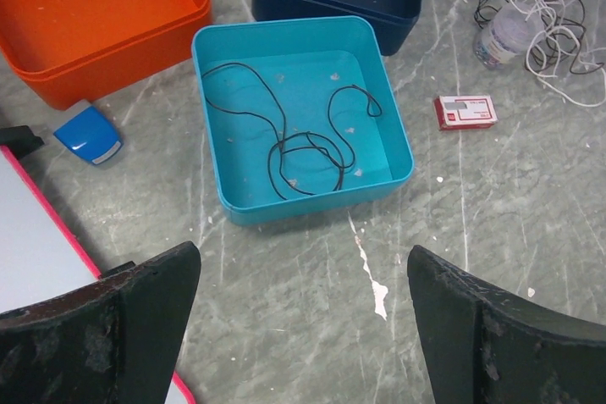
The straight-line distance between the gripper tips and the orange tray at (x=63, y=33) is thirty-nine centimetres.
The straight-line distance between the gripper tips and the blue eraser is twenty-nine centimetres.
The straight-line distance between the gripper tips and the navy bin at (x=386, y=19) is thirty-three centimetres.
